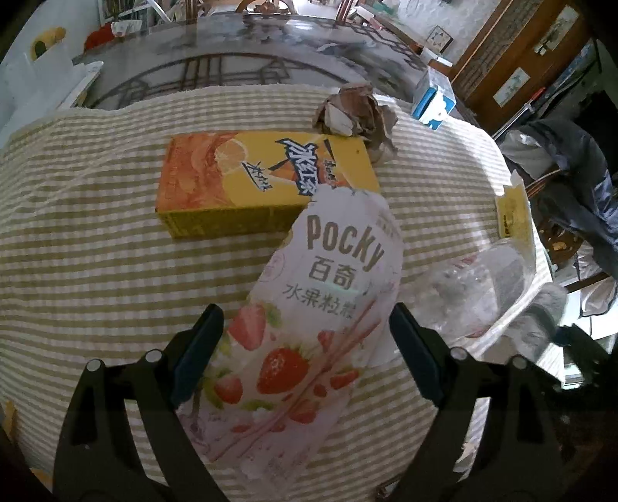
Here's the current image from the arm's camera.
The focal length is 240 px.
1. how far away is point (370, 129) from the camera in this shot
Its depth is about 157 mm.
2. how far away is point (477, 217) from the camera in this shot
Its depth is about 210 mm.
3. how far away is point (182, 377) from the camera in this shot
Its depth is about 64 mm.
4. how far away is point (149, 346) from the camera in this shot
Its depth is about 109 mm.
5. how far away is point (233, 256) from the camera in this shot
Its depth is about 141 mm.
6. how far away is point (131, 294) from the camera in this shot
Its depth is about 116 mm.
